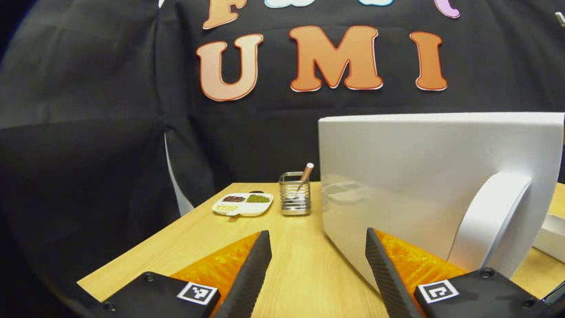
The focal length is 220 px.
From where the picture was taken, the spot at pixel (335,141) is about 0.325 meters away.
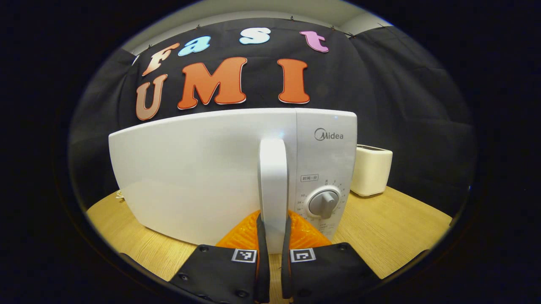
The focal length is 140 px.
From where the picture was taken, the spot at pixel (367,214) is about 0.251 meters away.
